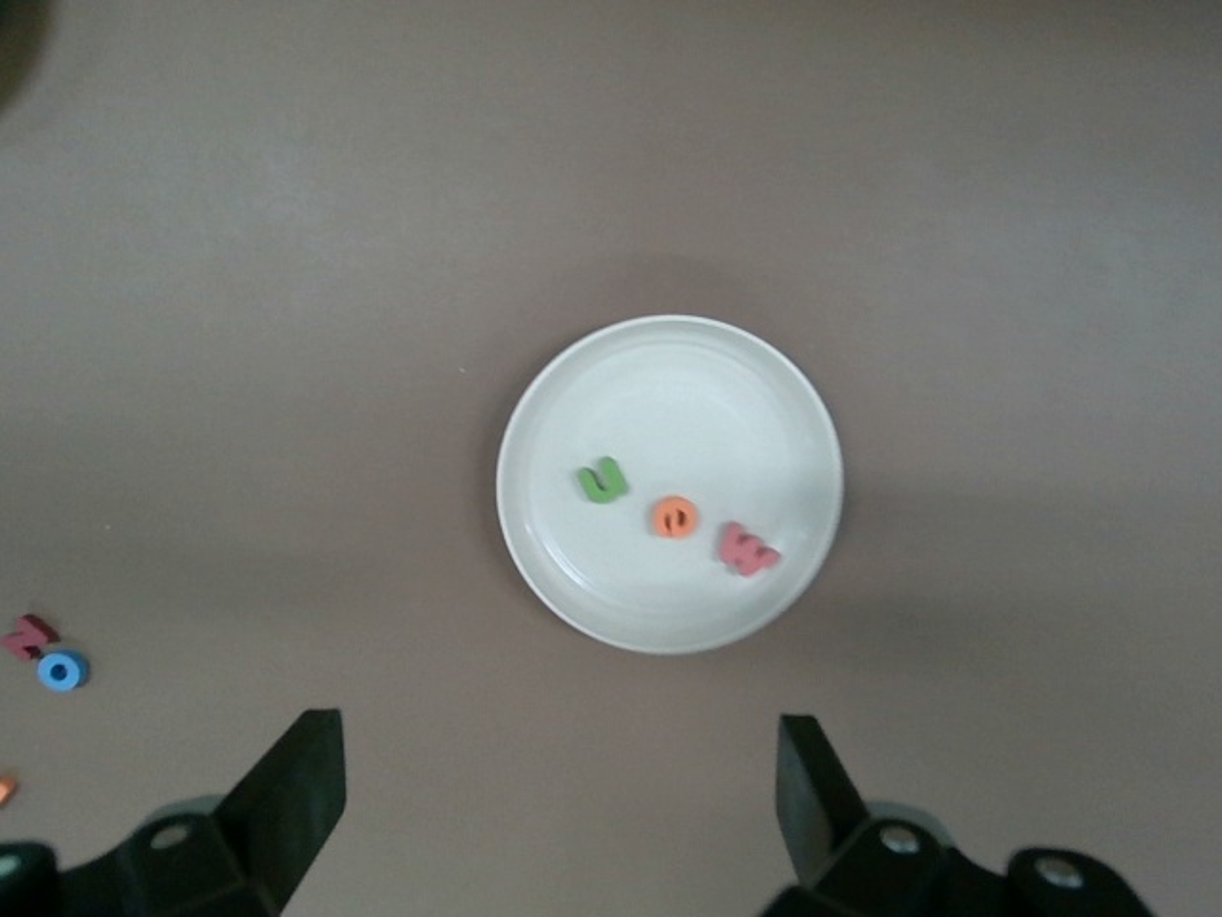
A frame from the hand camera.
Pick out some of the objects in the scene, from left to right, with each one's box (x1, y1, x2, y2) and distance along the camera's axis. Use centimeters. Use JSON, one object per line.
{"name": "red letter", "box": [0, 613, 59, 661], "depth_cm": 45.9}
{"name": "white plate", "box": [496, 315, 844, 653], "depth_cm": 43.3}

